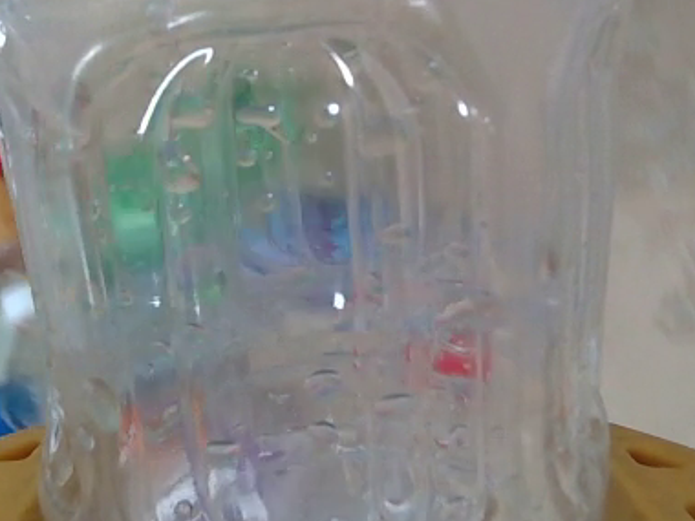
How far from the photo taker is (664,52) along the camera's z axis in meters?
0.339

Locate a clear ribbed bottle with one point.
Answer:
(304, 220)

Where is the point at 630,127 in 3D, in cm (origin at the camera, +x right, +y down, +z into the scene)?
(13.4, -6.4, 33.9)

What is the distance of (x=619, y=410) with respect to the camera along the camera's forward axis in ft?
1.065

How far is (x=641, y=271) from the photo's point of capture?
329 millimetres

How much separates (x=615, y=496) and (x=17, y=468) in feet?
0.210

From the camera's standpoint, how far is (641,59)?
13.47 inches

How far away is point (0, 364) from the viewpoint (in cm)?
42.3

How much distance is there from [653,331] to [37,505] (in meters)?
0.301

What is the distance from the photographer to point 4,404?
0.390 meters

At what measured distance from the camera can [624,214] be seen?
1.098 ft

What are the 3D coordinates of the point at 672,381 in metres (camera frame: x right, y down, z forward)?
(0.140, 0.052, 0.319)

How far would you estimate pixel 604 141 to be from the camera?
33.5 centimetres
